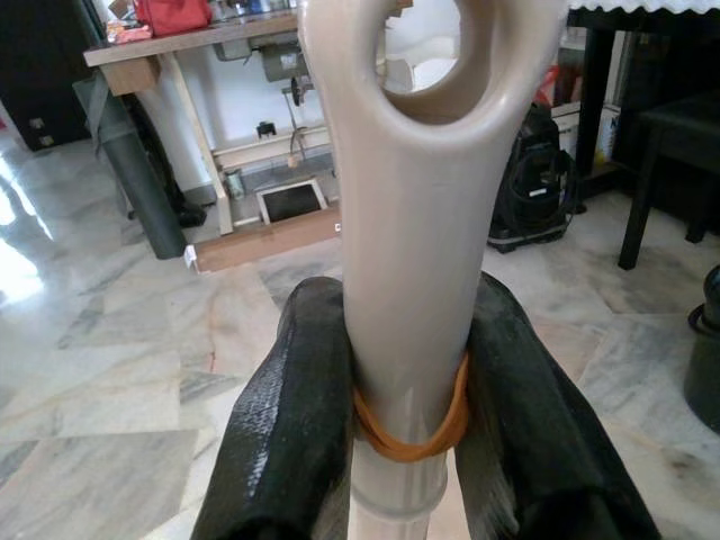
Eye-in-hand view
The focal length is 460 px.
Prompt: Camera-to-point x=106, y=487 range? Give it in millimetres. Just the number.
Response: 928

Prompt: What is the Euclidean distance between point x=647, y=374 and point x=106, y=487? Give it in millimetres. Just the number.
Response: 1155

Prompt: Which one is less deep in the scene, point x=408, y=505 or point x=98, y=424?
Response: point x=408, y=505

